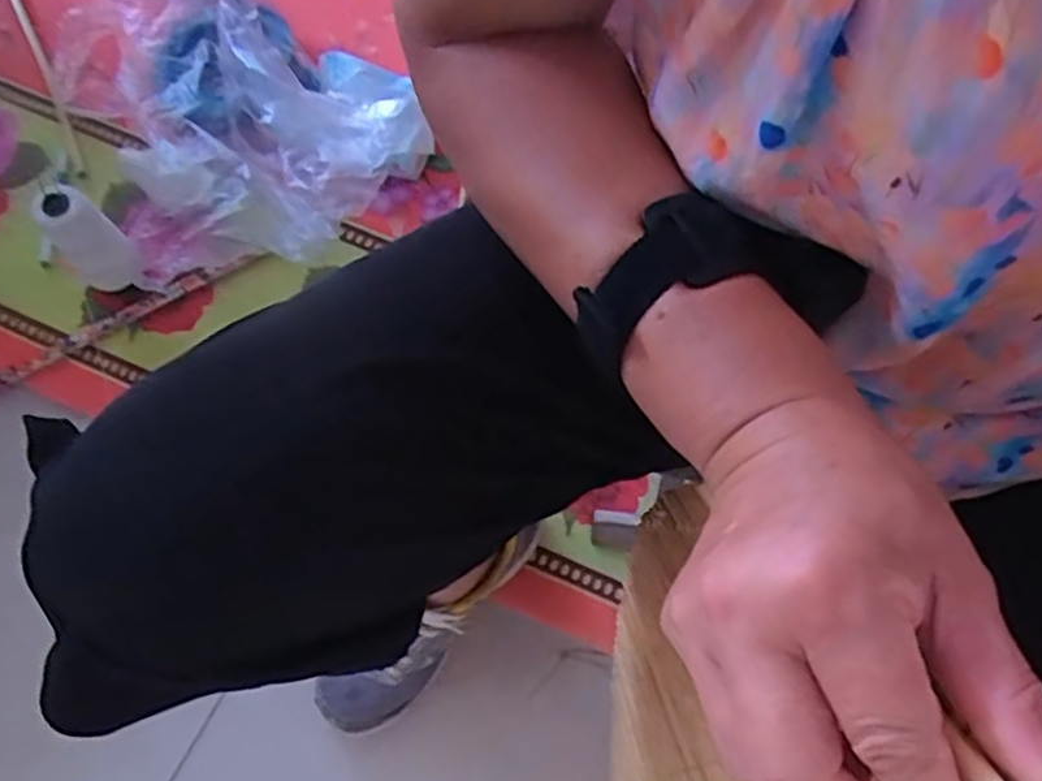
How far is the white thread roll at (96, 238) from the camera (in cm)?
69.6
